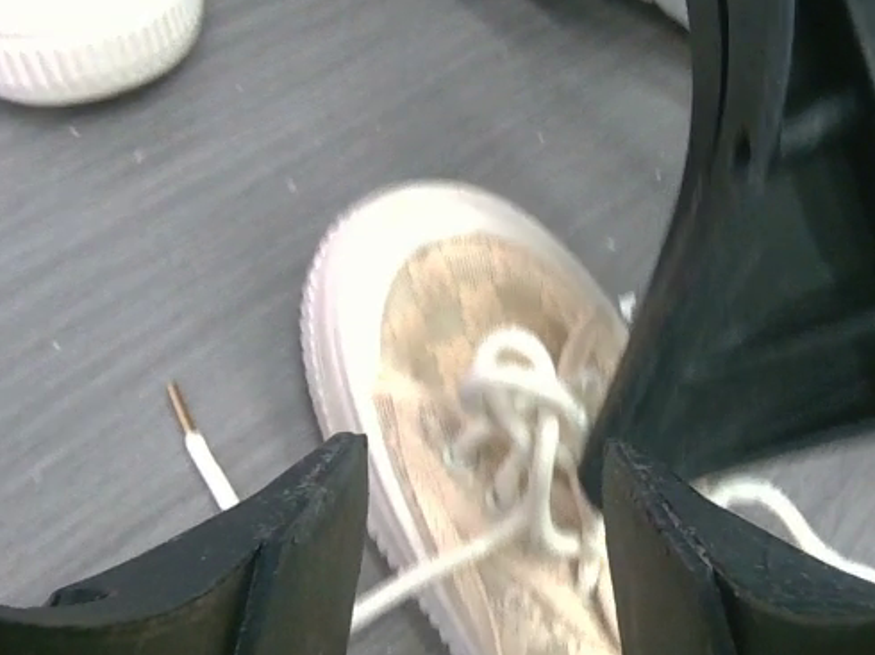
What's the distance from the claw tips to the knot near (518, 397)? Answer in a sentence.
Distance is 48 mm.

